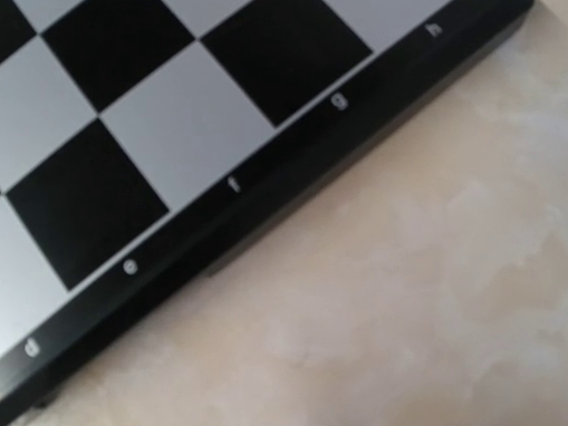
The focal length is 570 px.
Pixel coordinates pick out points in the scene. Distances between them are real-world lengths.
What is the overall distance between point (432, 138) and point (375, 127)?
0.024 m

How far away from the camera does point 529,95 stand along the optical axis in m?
0.152

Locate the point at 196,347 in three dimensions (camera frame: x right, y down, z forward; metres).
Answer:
(-0.022, 0.034, 0.143)

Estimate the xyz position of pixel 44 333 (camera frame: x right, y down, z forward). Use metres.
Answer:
(-0.057, 0.029, 0.127)

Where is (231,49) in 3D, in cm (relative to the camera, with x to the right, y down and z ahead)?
(-1.3, -4.1, 13.9)

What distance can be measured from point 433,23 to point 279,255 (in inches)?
2.81

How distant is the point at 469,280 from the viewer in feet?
0.470

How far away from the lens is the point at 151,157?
0.441 ft

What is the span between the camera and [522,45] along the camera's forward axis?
0.508 ft

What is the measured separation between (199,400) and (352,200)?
6.5 centimetres

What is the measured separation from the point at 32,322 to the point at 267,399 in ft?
0.199

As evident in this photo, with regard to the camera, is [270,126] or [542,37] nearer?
[270,126]

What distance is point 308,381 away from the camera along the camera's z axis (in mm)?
140

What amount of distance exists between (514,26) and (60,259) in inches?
5.24

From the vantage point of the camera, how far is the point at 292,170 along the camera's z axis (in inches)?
5.23

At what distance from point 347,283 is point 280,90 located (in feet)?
0.168

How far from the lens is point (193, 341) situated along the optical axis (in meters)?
0.143

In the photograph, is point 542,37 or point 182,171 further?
point 542,37

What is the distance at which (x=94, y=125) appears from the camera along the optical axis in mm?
136

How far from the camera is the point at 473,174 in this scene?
0.148 metres
